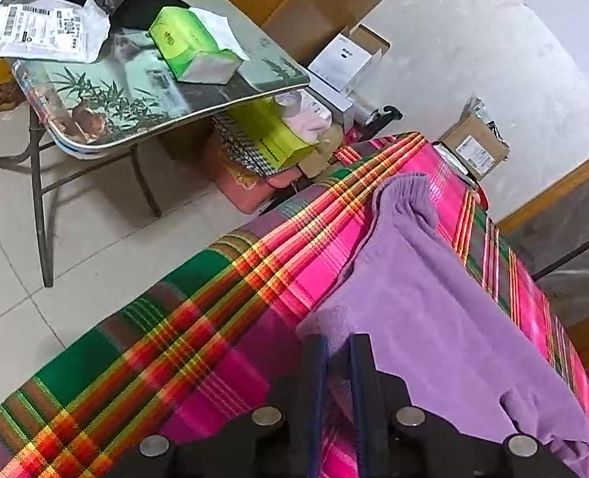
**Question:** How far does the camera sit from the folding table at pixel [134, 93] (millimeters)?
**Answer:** 392 millimeters

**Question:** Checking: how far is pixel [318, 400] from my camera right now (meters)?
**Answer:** 0.09 meters

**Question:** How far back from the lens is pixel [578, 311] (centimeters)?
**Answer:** 146 centimeters

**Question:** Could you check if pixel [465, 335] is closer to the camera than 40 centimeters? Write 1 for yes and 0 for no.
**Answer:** 1

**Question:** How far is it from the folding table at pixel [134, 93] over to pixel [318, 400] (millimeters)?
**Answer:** 428 millimeters

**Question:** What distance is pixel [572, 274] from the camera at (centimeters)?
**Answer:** 141 centimeters

